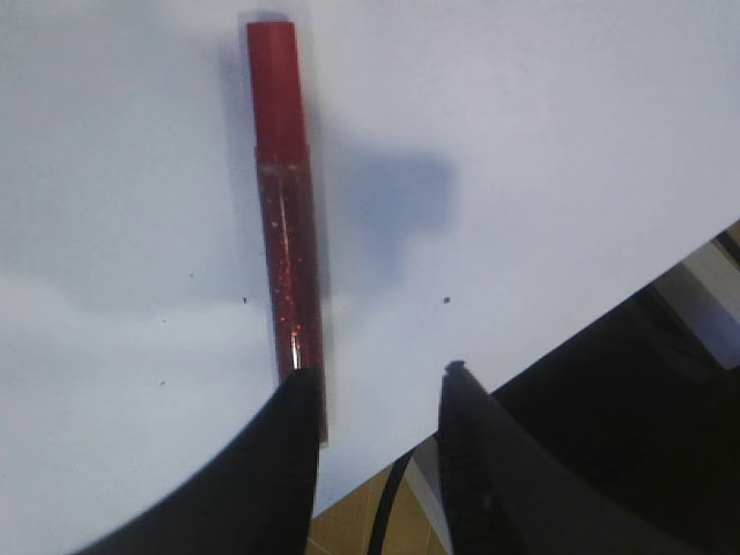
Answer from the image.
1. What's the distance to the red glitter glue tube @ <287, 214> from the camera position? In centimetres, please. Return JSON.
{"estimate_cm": 14.5}
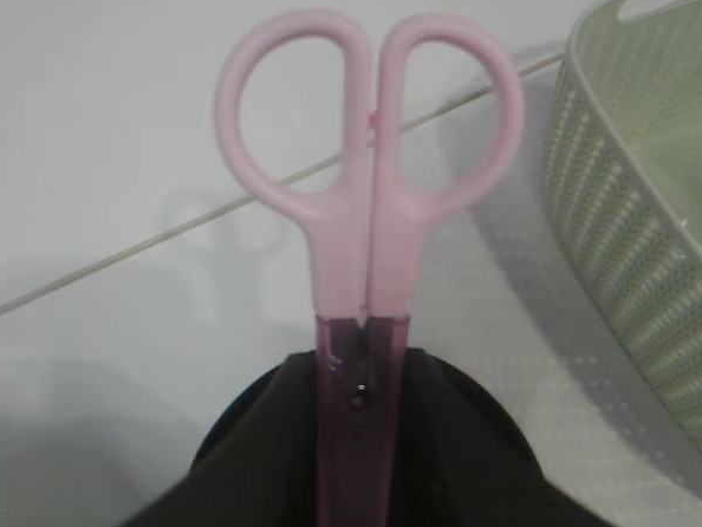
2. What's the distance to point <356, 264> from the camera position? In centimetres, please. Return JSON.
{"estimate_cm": 10.4}
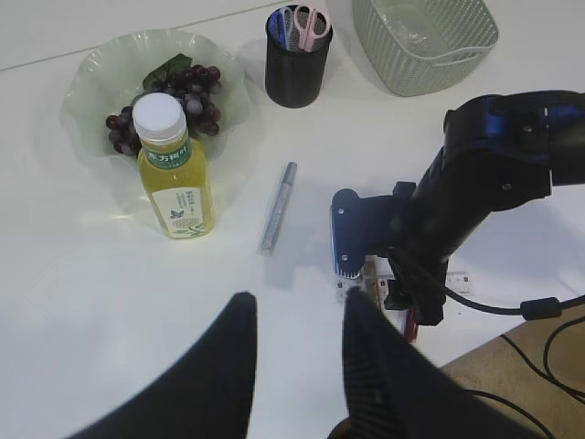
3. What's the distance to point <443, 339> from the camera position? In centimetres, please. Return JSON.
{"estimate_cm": 50.7}
